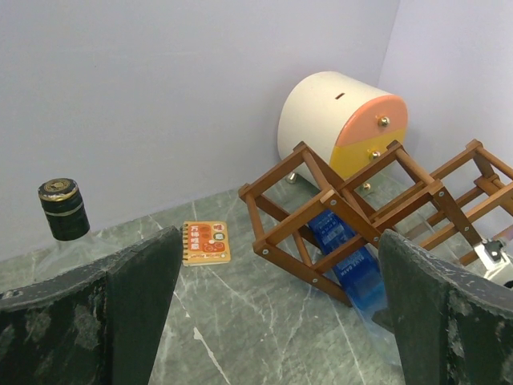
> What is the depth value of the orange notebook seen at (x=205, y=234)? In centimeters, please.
63.8 centimeters
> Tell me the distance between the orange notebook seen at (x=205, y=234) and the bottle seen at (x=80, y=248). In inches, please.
13.2 inches
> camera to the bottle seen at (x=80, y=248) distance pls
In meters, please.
0.305 meters
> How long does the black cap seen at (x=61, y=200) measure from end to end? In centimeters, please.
5.4 centimeters
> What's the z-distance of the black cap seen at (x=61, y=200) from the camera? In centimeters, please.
27.4 centimeters
